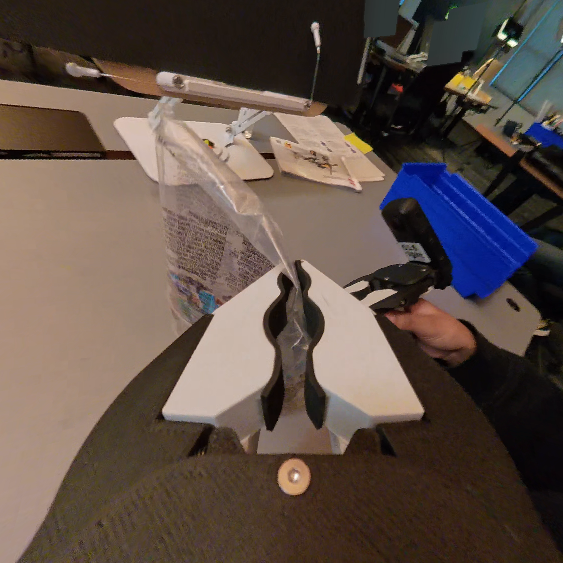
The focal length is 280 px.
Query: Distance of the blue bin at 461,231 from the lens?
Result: 48.6 centimeters
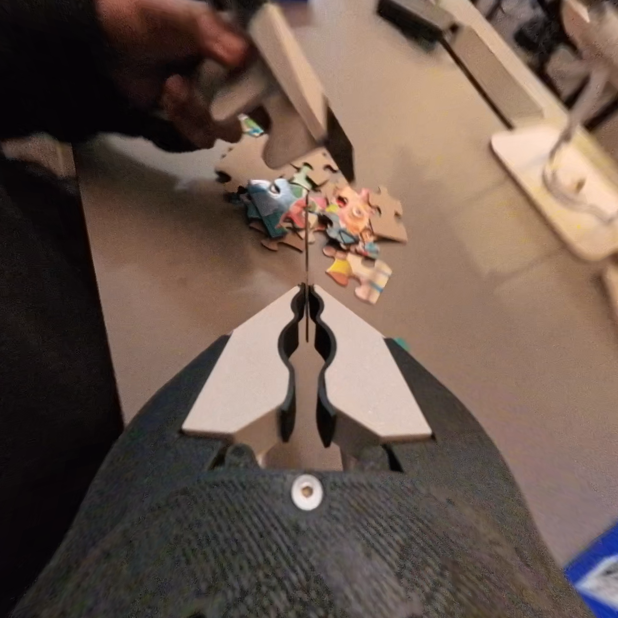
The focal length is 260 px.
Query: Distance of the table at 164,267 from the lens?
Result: 22.6 centimeters
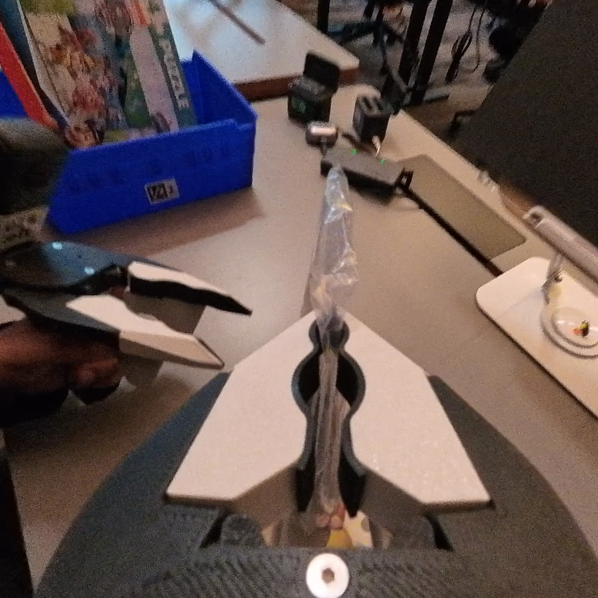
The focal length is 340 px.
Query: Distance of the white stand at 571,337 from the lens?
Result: 39.7 centimeters
